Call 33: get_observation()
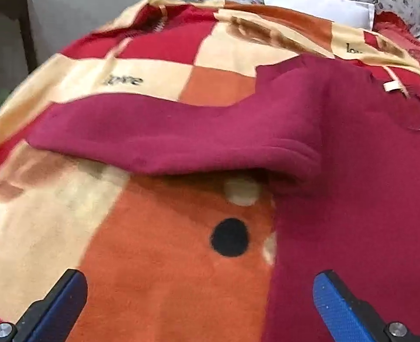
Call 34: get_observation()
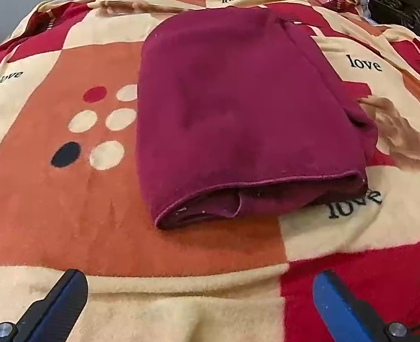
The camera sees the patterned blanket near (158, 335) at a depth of 4.7 inches.
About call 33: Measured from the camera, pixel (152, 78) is 12.1 inches away.
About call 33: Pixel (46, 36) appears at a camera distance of 49.9 inches.
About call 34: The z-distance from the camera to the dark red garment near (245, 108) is 8.1 inches.
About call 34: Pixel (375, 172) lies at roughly 8.0 inches from the camera.
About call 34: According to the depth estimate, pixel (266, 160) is 6.6 inches from the camera.
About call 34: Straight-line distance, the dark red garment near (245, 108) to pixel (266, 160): 2.2 inches.
